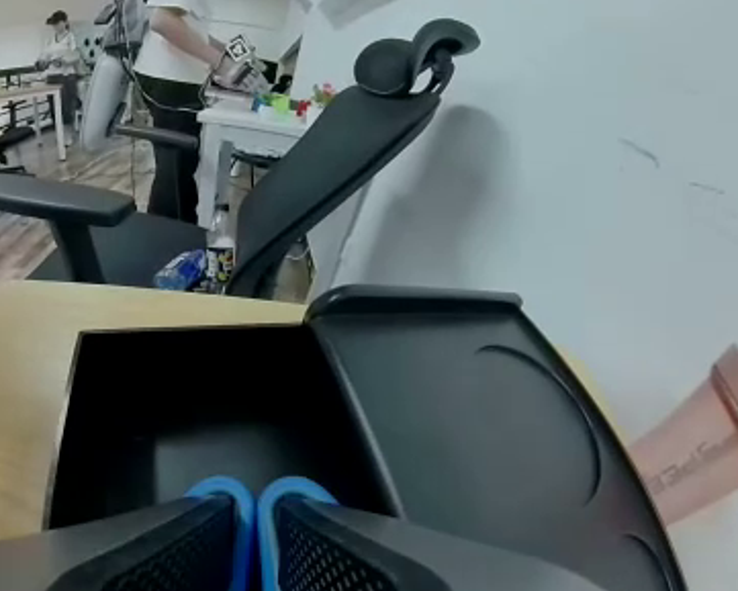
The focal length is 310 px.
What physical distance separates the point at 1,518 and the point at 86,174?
3.371m

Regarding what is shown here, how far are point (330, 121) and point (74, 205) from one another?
58.0 cm

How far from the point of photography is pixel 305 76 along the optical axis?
2.283 m

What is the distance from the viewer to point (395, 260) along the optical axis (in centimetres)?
91.5

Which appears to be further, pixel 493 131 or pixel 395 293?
pixel 493 131

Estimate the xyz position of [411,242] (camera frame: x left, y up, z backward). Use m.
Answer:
(-0.113, 0.138, -0.845)

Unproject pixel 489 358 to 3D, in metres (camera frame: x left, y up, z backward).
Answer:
(-0.061, -0.030, -0.157)

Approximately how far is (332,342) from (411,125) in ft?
1.309

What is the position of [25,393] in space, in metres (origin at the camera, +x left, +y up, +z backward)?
(0.182, -0.048, -0.093)

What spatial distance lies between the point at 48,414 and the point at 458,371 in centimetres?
21.0

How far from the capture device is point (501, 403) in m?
0.138

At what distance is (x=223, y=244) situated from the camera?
63.8 cm

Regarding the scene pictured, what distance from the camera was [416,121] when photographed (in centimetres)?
42.4

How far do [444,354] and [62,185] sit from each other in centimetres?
50.8

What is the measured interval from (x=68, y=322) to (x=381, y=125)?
50.0cm

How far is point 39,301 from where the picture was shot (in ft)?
0.444

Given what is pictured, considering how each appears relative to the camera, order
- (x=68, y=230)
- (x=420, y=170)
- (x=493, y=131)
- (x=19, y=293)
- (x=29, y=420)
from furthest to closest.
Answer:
(x=420, y=170), (x=493, y=131), (x=68, y=230), (x=19, y=293), (x=29, y=420)

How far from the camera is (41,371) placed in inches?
4.20

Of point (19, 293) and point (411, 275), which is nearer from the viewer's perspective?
point (19, 293)

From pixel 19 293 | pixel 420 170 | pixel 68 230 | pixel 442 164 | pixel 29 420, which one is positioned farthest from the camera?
pixel 420 170

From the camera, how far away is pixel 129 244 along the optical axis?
2.283 ft

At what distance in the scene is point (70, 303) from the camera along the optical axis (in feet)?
0.484

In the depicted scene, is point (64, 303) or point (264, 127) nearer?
point (64, 303)
